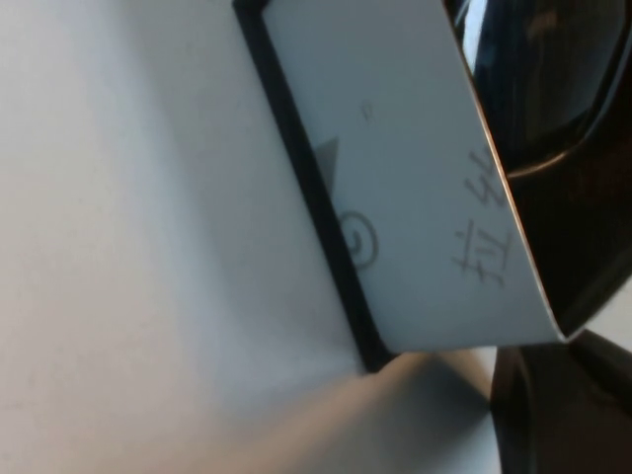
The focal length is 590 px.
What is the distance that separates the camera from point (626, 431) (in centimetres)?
7.3

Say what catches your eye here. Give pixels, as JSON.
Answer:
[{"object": "pale case wall", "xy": [415, 177]}]

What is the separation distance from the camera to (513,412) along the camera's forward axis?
0.100 m

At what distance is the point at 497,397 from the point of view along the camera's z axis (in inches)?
4.43

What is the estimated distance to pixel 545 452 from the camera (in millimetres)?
68

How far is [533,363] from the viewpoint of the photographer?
0.304 feet

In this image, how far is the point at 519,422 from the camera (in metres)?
0.094
